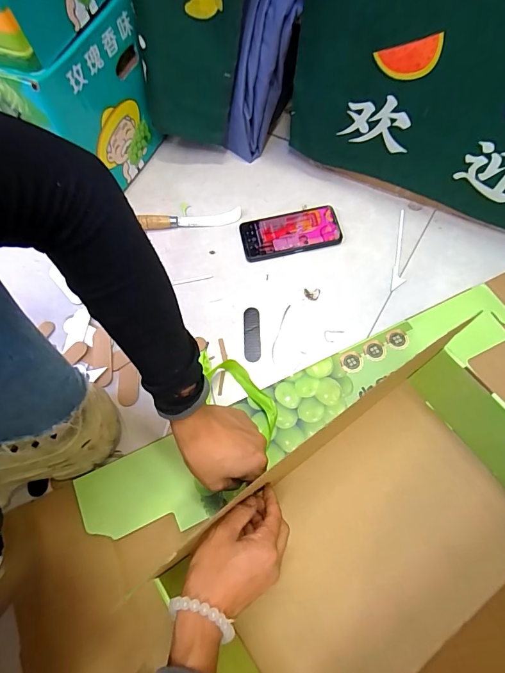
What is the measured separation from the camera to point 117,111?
60.8 cm

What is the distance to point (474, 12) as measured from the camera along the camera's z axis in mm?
408

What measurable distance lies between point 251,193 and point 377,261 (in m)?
0.26

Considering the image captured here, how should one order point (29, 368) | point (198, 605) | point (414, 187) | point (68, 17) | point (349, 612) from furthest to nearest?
1. point (414, 187)
2. point (68, 17)
3. point (349, 612)
4. point (29, 368)
5. point (198, 605)

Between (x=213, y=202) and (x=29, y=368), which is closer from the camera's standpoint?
(x=29, y=368)

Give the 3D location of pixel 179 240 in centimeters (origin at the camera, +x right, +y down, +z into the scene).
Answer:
(-12.6, -16.6, 65.5)

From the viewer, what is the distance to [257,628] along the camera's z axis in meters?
0.44

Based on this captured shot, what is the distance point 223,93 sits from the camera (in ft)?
2.02

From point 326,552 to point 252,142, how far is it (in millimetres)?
658

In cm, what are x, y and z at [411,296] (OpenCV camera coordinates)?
(24.9, -6.3, 59.1)

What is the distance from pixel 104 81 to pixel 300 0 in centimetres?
29.9

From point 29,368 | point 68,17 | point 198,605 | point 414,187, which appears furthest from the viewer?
point 414,187

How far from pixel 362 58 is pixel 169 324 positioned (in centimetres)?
46.6

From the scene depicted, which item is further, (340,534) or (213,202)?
(213,202)

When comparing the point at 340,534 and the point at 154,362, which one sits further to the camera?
the point at 340,534

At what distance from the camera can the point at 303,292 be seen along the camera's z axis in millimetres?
604

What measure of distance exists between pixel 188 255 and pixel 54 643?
54.7 centimetres

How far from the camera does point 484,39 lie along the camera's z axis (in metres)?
0.42

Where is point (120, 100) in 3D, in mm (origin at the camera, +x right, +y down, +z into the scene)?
(-210, -377, 605)

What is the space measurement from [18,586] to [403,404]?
1.789 feet

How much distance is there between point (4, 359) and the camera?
1.051 ft

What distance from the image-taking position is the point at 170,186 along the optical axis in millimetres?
695

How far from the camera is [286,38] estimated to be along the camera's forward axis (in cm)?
55.6
